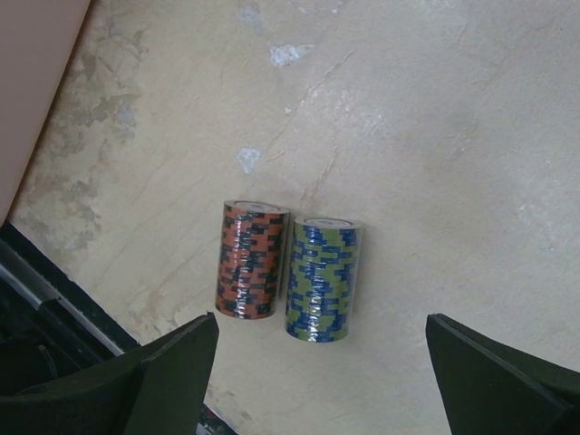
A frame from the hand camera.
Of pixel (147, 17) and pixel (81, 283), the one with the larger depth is pixel (81, 283).
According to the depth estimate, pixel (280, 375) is 0.277 metres from the camera.
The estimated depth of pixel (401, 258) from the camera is 0.233 metres.
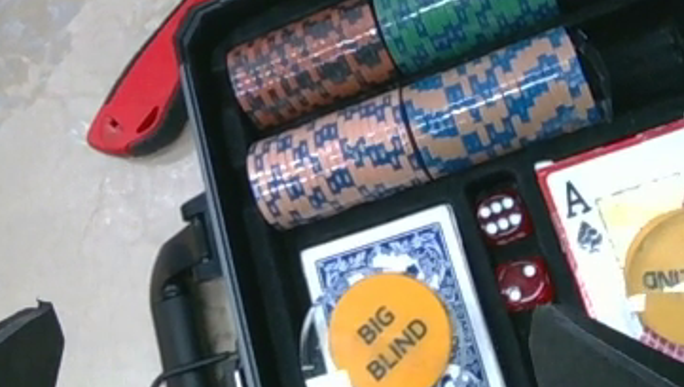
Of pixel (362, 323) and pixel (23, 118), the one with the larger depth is pixel (23, 118).
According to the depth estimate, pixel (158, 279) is 0.374 metres from the camera.
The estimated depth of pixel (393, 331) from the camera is 0.322 metres.
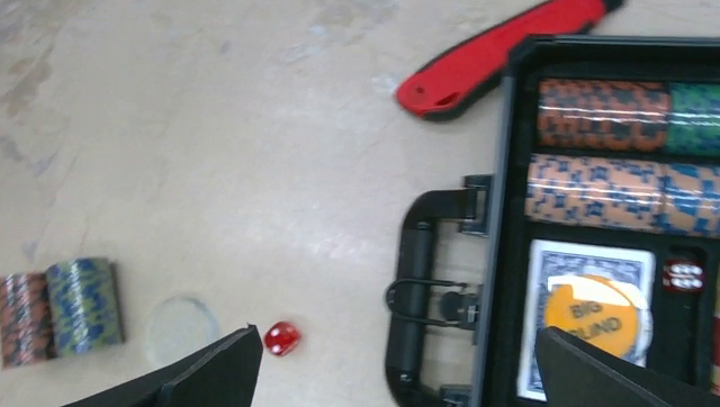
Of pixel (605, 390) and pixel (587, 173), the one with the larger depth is pixel (587, 173).
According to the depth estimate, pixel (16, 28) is 0.468 metres from the camera.
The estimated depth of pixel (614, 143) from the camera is 0.259 metres.
